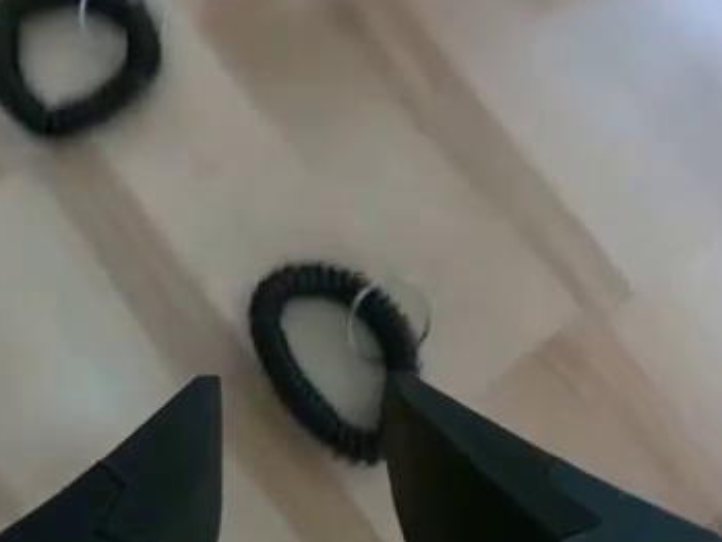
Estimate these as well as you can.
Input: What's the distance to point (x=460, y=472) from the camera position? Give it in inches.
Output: 3.1 inches.
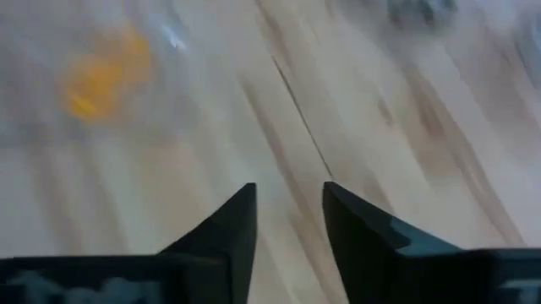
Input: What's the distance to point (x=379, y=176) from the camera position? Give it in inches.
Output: 10.9 inches.
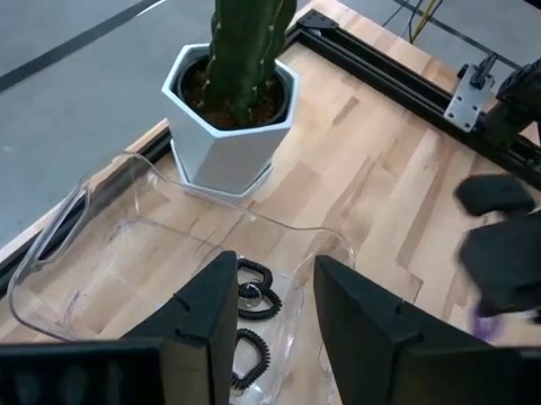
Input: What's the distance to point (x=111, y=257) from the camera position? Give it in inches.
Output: 15.2 inches.
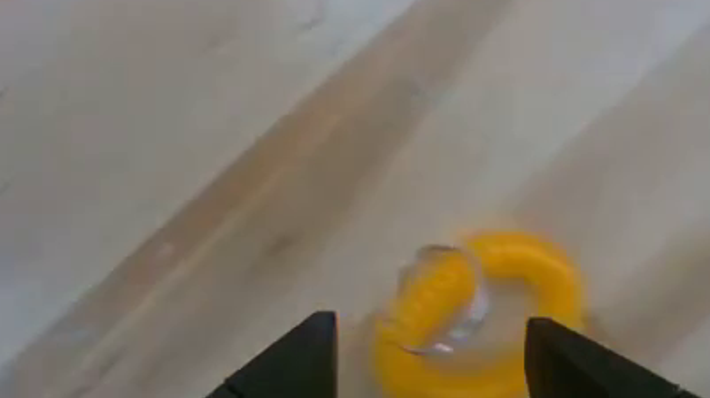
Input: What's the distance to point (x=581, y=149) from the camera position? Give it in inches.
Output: 5.6 inches.
